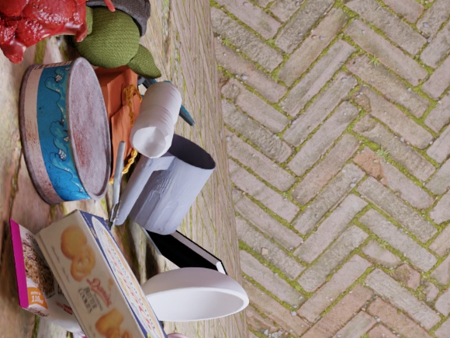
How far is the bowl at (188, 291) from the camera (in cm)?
91.0
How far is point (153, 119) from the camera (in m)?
0.77
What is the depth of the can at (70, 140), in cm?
64.9
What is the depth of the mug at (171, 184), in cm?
87.6
